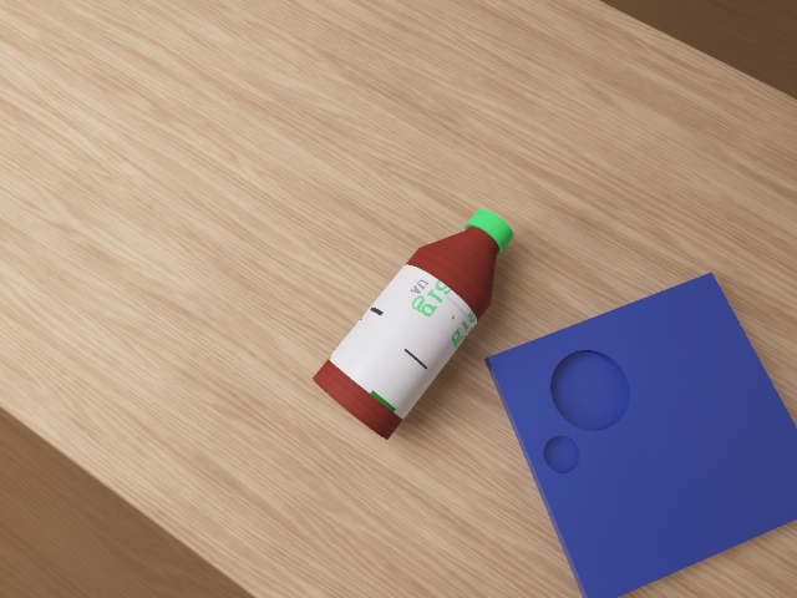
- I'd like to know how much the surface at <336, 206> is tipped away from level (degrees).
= 0
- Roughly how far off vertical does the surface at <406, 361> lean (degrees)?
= 68
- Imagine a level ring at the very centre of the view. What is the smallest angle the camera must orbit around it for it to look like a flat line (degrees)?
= 77
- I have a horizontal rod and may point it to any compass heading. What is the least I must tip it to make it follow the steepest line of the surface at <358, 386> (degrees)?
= 4
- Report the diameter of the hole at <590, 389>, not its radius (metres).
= 0.052
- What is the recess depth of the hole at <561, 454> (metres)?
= 0.006
